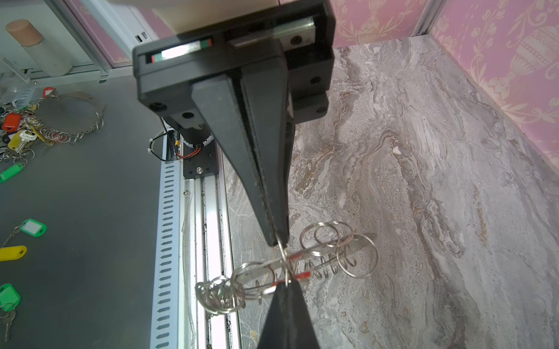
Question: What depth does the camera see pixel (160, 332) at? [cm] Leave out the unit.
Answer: 32.5

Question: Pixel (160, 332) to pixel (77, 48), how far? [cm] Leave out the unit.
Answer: 71.5

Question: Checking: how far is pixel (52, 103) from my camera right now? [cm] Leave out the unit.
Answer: 54.4

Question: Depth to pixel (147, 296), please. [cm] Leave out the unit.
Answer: 34.7

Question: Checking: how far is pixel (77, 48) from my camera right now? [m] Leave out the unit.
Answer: 0.592

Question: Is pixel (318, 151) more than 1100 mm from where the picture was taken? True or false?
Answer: False.

